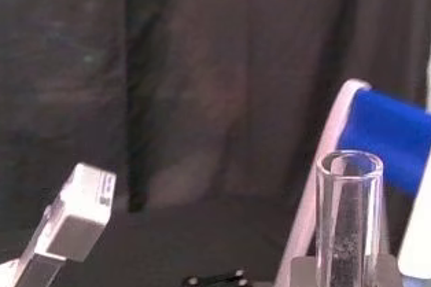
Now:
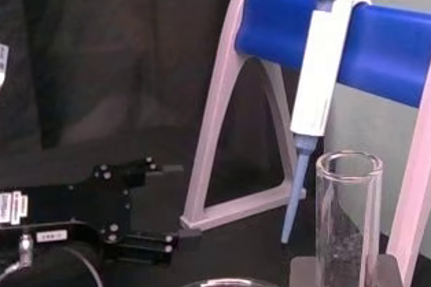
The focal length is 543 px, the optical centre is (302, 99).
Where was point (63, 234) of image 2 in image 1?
out of view
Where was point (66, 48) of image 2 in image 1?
[162, 115]
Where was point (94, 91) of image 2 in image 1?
[183, 157]
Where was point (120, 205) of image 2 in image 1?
out of view
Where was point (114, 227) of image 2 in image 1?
out of view
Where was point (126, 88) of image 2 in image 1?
[215, 156]
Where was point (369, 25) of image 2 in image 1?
out of view
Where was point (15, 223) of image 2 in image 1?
out of view
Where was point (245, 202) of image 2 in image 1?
out of view
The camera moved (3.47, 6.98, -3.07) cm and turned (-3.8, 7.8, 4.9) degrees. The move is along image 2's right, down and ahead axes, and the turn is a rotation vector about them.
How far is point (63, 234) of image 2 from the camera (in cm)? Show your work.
Match in image 1: out of view, so can't triangulate
Estimated depth: about 41.2 cm
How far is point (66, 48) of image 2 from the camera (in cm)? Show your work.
Match in image 1: (162, 115)
Lens distortion: small
Without the rotation = (162, 115) rotated by (3.8, -7.8, -4.9) degrees = (80, 95)
Shift in y = 95 - 48 = 47 px
Pixels from centre = 95 - 99 = -4 px
Depth = (focal length * move down - pixels from centre * move ahead) / shift = (543 * 6.98 - (-4) * (-3.07)) / 47 = (3790.14 - 12.28) / 47 = 3777.86 / 47 = 80.4 cm
